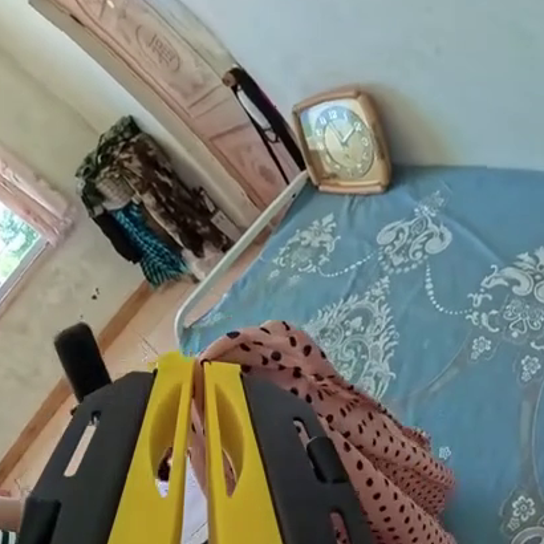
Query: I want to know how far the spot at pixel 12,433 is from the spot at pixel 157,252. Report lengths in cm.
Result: 211.2 cm
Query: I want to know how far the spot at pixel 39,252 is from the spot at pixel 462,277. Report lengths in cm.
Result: 287.2 cm
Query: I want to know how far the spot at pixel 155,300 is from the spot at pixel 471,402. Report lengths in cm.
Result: 270.1 cm
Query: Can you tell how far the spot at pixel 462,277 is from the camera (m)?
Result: 0.748 m
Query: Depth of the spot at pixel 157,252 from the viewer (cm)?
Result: 248.7 cm
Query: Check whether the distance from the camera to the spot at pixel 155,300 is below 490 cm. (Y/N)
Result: Y
